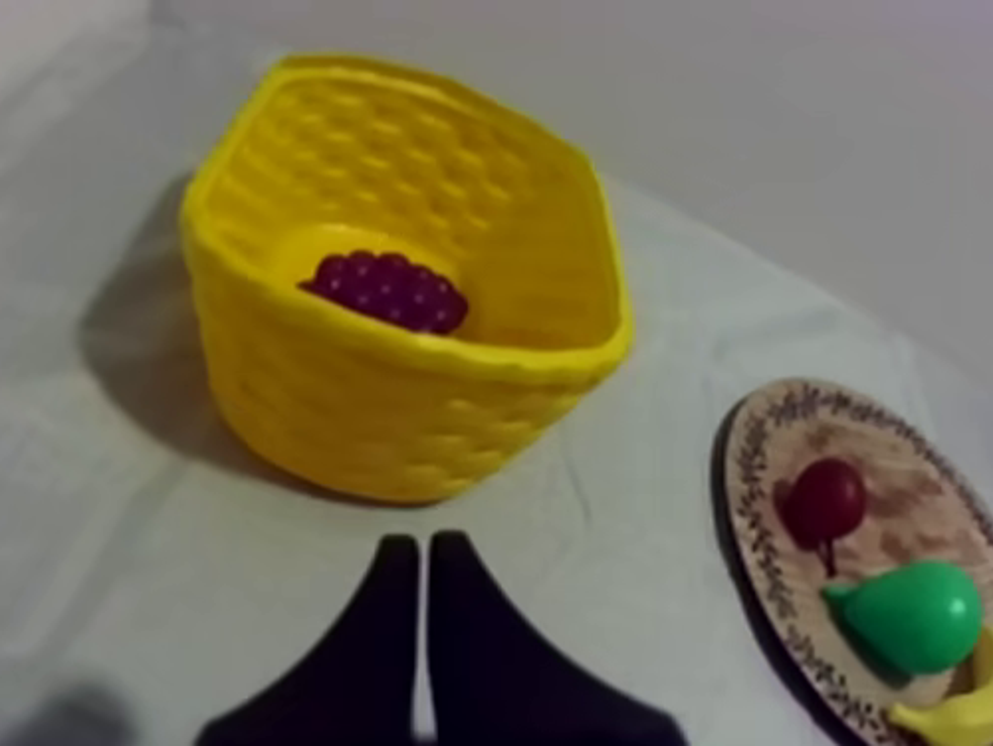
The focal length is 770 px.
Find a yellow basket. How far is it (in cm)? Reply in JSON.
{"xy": [395, 405], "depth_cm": 28.7}
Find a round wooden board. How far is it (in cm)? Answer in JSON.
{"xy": [910, 479], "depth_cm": 48.3}
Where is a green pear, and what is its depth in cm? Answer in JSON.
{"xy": [910, 616], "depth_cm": 33.2}
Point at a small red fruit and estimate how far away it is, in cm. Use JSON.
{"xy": [823, 502], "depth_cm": 39.4}
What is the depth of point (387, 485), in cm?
33.4
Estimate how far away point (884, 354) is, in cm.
61.5
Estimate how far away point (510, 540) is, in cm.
35.8
